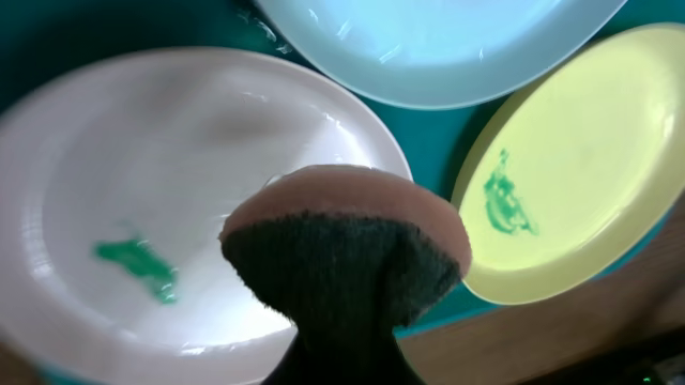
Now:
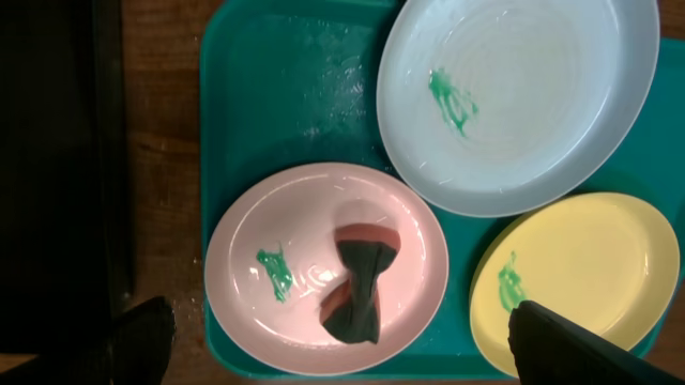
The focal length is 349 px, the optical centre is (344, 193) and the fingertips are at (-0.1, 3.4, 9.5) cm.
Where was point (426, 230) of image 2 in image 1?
[372, 145]
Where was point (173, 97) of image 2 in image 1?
out of view
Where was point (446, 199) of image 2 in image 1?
[396, 88]
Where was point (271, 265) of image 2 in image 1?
[132, 261]
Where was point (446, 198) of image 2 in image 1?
[395, 86]
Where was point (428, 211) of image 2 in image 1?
[369, 114]
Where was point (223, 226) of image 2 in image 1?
out of view
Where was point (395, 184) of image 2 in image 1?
[305, 78]
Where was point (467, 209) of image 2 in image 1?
[431, 99]
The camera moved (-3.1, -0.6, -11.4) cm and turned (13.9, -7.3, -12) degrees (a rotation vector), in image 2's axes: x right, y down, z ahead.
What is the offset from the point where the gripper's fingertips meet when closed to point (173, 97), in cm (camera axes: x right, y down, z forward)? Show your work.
In image 1: out of view, so can't triangulate
Estimated depth ≈ 24.1 cm
Right of the camera = (x − centre x) × depth ÷ focal length = (173 − 344) × 24.1 ÷ 349 = -11.8 cm
Down from the camera = (y − centre y) × depth ÷ focal length = (97 − 193) × 24.1 ÷ 349 = -6.6 cm
From the fingertips = (right, down, depth) − fingertips = (-11.8, -6.6, 24.1) − (-0.1, 3.4, 9.5) = (-11.7, -10.0, 14.6) cm
Between the fingers? no
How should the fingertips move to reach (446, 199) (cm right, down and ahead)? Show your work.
In image 1: (396, 88)
Lens distortion: small
Corrected for the turn = (396, 88) rotated by (-13.9, 7.3, 12) degrees = (452, 191)
Disparity in y = 191 − 199 = -8 px, too small to triangulate
Estimated depth ≈ 26.8 cm
Right of the camera = (x − centre x) × depth ÷ focal length = (446 − 344) × 26.8 ÷ 349 = 7.8 cm
Down from the camera = (y − centre y) × depth ÷ focal length = (199 − 193) × 26.8 ÷ 349 = 0.5 cm
From the fingertips = (right, down, depth) − fingertips = (7.8, 0.5, 26.8) − (-0.1, 3.4, 9.5) = (7.9, -2.9, 17.3) cm
Between the fingers? no
